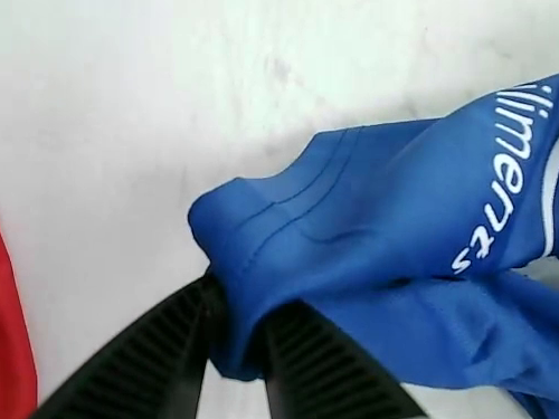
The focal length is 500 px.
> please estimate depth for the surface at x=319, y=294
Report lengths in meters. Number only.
0.127
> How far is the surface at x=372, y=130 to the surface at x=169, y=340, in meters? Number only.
0.131
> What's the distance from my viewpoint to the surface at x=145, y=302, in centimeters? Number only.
23.1
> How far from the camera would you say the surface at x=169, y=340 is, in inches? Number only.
4.1
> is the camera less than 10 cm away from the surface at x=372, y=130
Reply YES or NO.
NO
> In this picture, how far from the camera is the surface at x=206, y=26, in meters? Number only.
0.258
